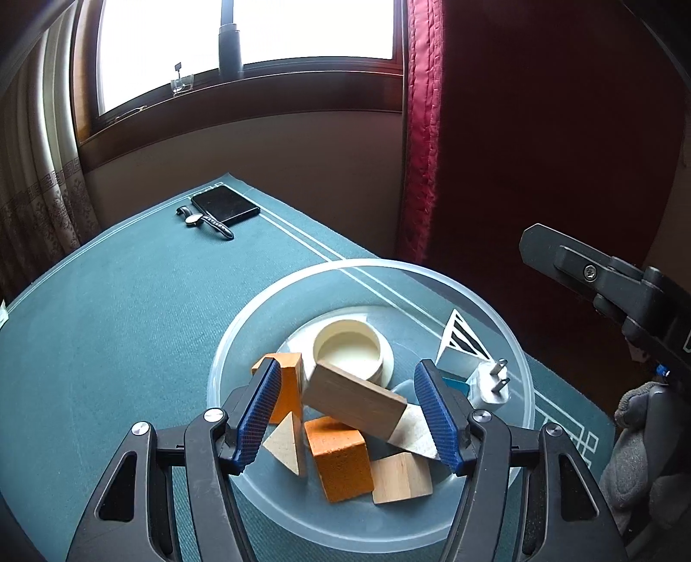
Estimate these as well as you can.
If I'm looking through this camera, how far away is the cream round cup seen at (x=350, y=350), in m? Roughly 0.185 meters.
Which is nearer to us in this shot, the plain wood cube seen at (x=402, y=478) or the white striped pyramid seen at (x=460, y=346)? Going with the plain wood cube.
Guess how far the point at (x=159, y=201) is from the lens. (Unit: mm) It's roughly 624 millimeters from the lens.
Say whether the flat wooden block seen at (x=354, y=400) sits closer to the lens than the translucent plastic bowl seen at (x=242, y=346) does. Yes
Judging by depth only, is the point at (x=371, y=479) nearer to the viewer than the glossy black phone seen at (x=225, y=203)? Yes
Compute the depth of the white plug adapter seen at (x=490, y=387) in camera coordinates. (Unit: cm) Close to 14.0 centimeters.
